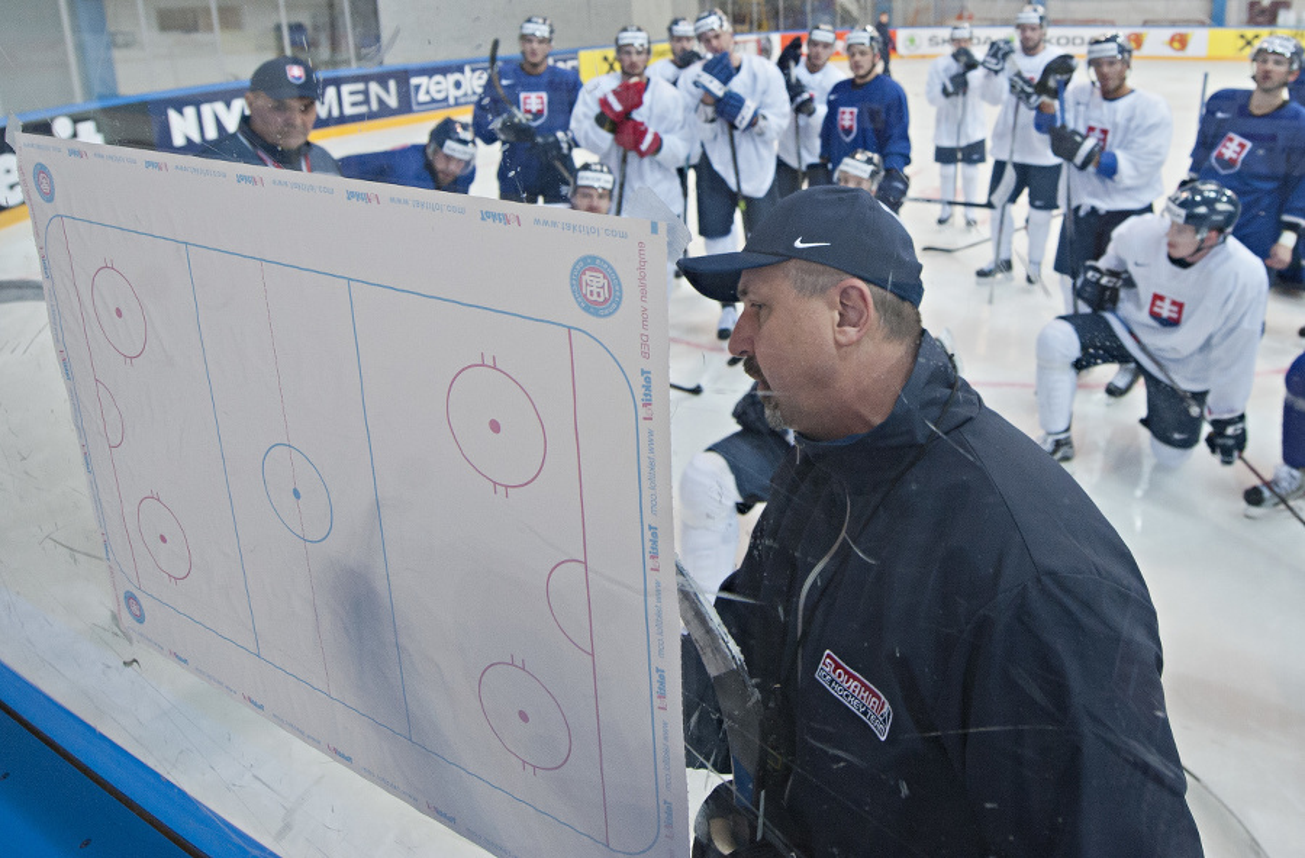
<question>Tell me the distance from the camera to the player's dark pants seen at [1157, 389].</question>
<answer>4.85 m</answer>
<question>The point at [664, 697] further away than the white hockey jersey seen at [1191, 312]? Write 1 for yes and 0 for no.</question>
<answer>0</answer>
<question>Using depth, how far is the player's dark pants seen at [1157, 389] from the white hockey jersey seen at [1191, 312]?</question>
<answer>0.35 m</answer>
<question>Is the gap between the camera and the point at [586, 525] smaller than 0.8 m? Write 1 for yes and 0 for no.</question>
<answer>0</answer>
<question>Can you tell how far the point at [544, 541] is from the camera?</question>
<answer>1.81 m</answer>
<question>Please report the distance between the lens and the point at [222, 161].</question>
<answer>1.94 m</answer>
